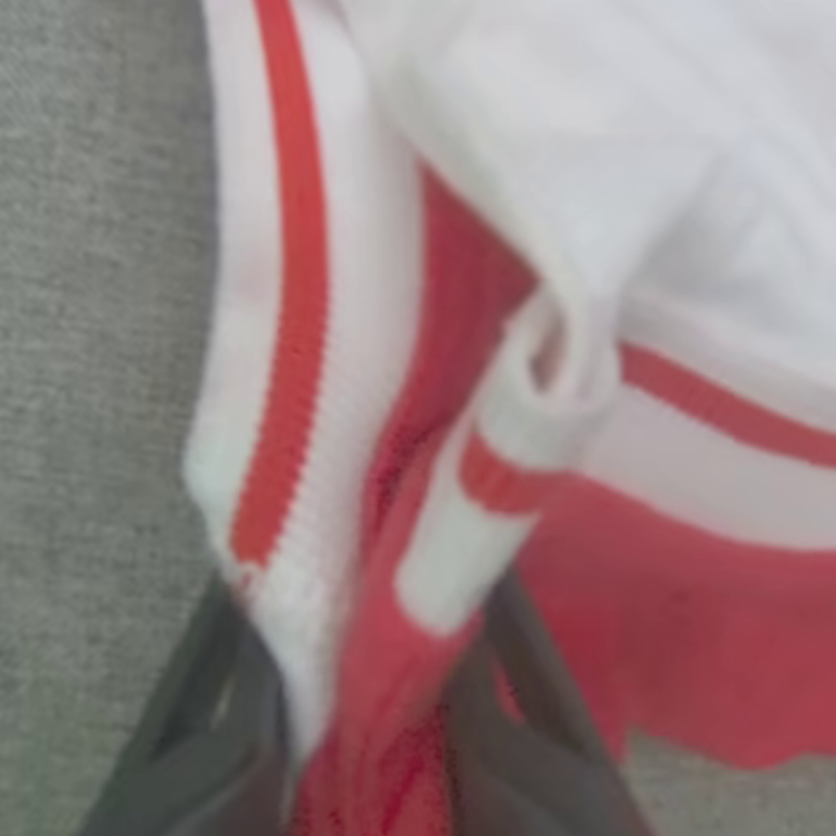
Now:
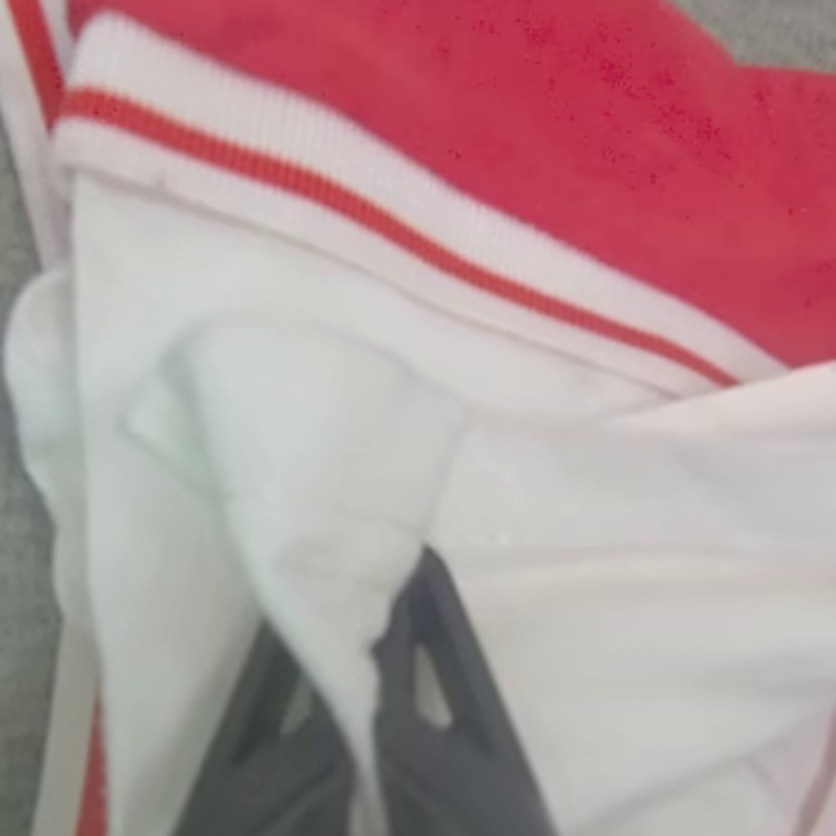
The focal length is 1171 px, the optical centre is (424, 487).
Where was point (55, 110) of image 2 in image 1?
out of view
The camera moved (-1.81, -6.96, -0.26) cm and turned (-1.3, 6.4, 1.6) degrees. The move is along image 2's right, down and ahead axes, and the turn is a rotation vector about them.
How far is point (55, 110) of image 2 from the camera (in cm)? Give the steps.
In image 1: out of view, so can't triangulate
Depth ≈ 13.9 cm
